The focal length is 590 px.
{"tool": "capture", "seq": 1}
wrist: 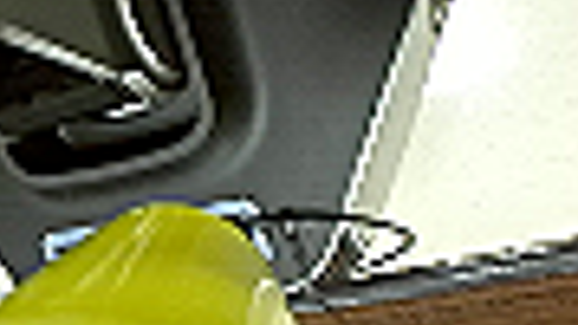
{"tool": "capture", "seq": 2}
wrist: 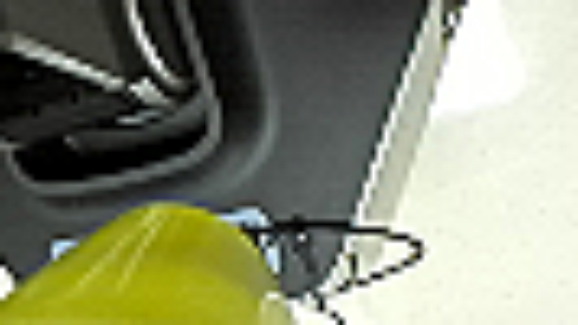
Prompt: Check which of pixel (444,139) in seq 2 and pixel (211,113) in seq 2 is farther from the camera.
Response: Pixel (444,139) in seq 2 is the more distant one.

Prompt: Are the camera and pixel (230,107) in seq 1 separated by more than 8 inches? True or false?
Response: true

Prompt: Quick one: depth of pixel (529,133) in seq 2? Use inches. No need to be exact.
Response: The camera is 28 inches from pixel (529,133) in seq 2.

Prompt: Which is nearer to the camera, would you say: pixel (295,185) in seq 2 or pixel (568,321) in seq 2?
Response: That would be pixel (295,185) in seq 2.

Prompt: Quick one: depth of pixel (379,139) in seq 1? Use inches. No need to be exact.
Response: Close to 17 inches.

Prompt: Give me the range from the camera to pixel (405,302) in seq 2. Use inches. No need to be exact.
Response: 33 inches.

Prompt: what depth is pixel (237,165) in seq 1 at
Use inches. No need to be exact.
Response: Somewhere near 18 inches.

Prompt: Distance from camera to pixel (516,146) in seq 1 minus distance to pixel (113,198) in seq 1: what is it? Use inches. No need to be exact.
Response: Estimated 9 inches.

